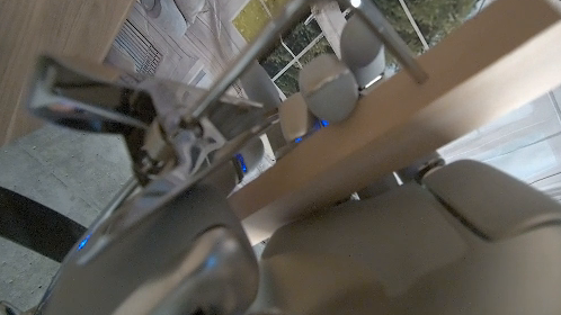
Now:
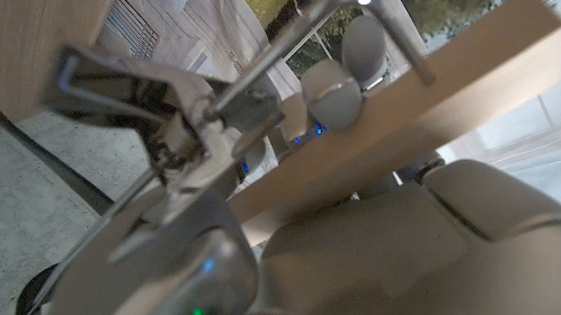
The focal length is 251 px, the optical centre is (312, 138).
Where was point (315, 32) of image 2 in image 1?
[297, 59]
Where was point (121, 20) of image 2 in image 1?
[128, 42]
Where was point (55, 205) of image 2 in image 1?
[70, 205]
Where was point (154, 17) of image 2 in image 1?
[158, 40]
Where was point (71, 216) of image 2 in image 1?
[85, 214]
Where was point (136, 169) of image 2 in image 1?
hidden
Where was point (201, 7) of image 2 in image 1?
[200, 33]
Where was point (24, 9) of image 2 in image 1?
[52, 43]
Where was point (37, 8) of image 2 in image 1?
[62, 40]
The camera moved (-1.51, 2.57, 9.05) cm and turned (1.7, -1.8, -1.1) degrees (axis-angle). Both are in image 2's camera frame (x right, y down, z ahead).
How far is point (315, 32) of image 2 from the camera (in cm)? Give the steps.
Match in image 1: (297, 59)
Lens distortion: small, but non-square pixels can throw off triangulation
Depth by eye ≈ 36.3 cm
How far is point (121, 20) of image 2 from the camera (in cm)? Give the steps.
Match in image 1: (128, 42)
Lens distortion: small, but non-square pixels can throw off triangulation
Depth by eye ≈ 53.7 cm
